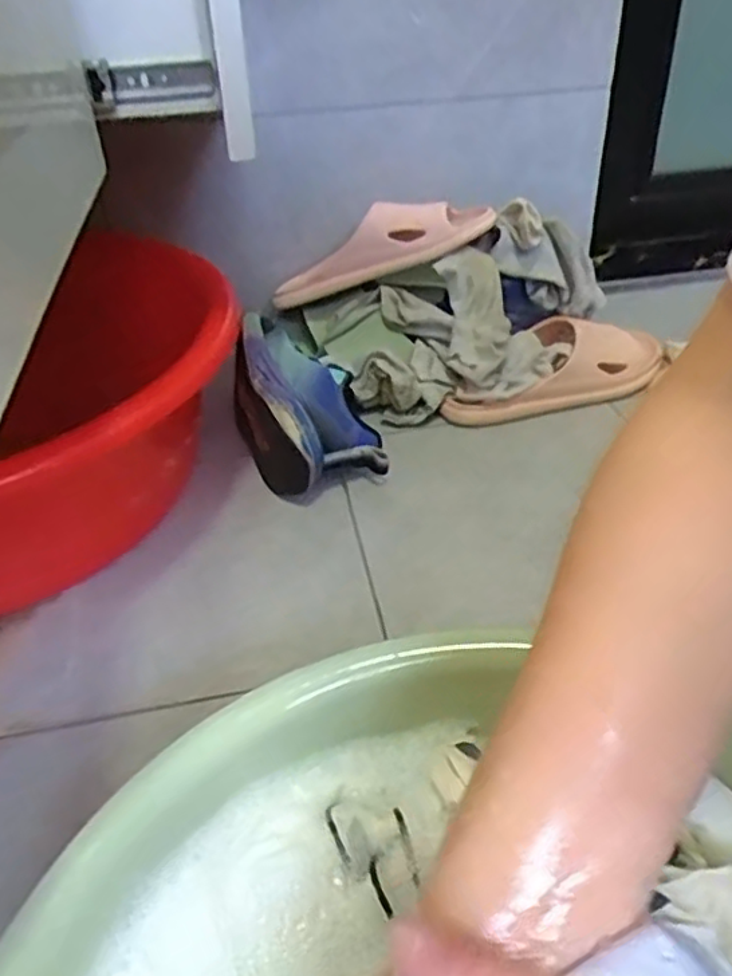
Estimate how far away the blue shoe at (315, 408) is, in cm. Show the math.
Edge pixels: (247, 313), (326, 471)
True size across the line of sight ≈ 17.6 cm
Size in pixels = sqrt((326 - 247)^2 + (471 - 313)^2) = 177 px
Focal length ≈ 760 px
Distance from the camera = focal length * true size / size in pixels = 760 * 17.6 / 177 = 75.6 cm
